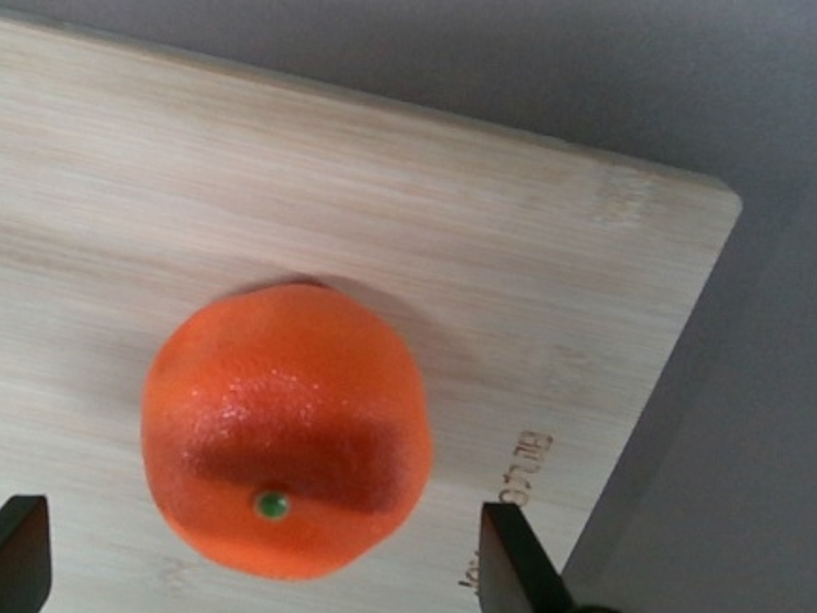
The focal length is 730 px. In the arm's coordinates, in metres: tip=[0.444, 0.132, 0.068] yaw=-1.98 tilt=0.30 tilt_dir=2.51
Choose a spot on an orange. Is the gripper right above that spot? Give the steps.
Orange: pixel (287, 430)
Spot straight below the gripper: (268, 522)
Offset right in the picture ≈ 0.005 m
Offset up in the picture ≈ 0.023 m
Picture right, in the arm's axes = (cos(yaw), sin(yaw)) = (cos(-1.98), sin(-1.98)) = (-0.398, -0.917)
Picture up, in the arm's axes = (-sin(yaw), cos(yaw)) = (0.917, -0.398)
Move = offset right × picture right + offset up × picture up = 0.005 × (-0.398, -0.917) + 0.023 × (0.917, -0.398) = (0.019, -0.014) m
Goal = tip + move = (0.444, 0.132) + (0.019, -0.014) = (0.463, 0.118) m
Length of the move = √(0.019² + (-0.014)²) = 0.024 m
Lined up (within 0.02 m)? 0.024 ≥ 0.02, so no
